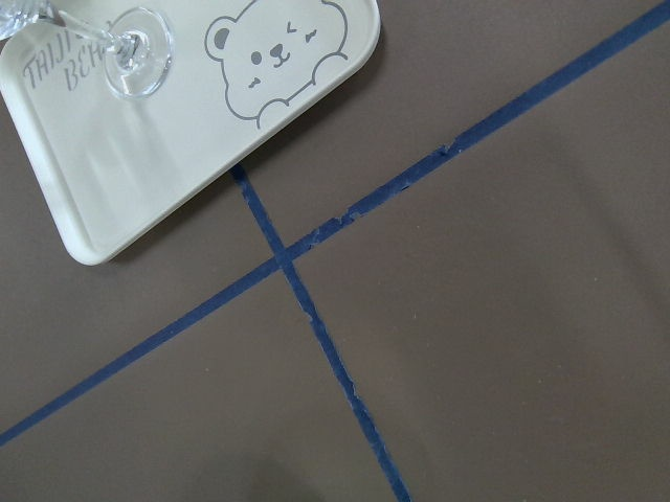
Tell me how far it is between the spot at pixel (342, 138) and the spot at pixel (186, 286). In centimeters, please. approx. 16.4 centimeters
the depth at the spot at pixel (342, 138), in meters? approx. 0.320 meters
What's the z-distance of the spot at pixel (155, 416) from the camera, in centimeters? approx. 38.5 centimeters
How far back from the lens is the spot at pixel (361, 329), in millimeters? approx. 318 millimeters
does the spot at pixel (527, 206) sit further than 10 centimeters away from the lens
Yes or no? yes
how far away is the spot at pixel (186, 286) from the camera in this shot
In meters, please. approx. 0.371 meters
